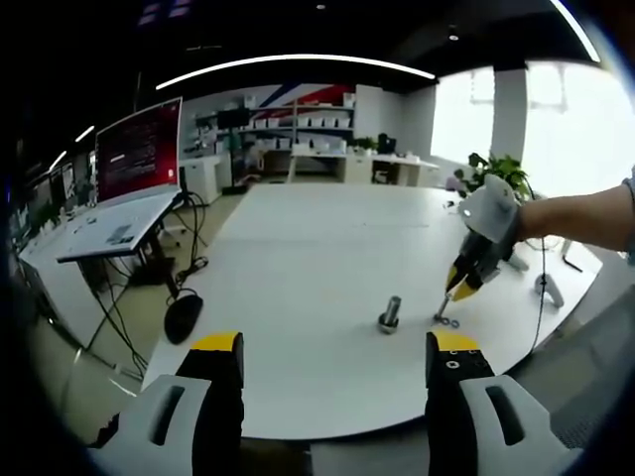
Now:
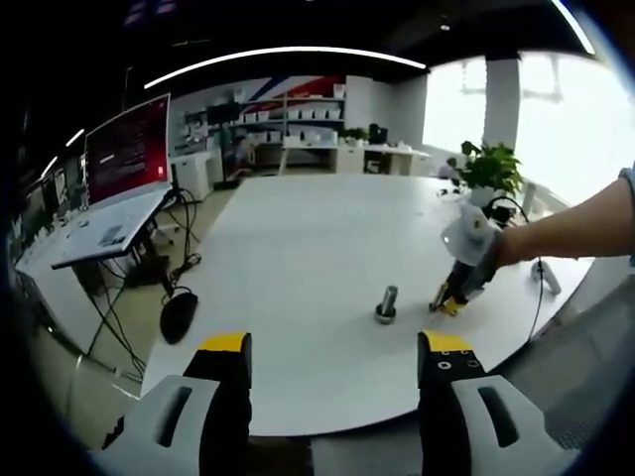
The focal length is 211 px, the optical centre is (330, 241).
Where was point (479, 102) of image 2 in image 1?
[487, 113]
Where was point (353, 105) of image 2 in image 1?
[363, 114]
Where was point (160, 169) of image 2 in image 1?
[170, 171]
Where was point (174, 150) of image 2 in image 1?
[183, 153]
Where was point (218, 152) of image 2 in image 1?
[228, 157]
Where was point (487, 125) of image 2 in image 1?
[495, 137]
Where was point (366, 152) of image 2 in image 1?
[374, 162]
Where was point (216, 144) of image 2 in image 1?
[226, 149]
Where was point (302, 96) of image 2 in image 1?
[312, 104]
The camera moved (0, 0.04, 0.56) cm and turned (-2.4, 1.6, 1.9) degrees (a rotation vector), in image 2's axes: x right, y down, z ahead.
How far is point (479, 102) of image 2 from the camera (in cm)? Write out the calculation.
Match in image 1: (487, 113)
Lens distortion: too large to triangulate
Estimated depth ≈ 208.9 cm
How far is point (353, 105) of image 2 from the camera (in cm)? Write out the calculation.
Match in image 1: (363, 114)
Lens distortion: too large to triangulate
Estimated depth ≈ 465.2 cm
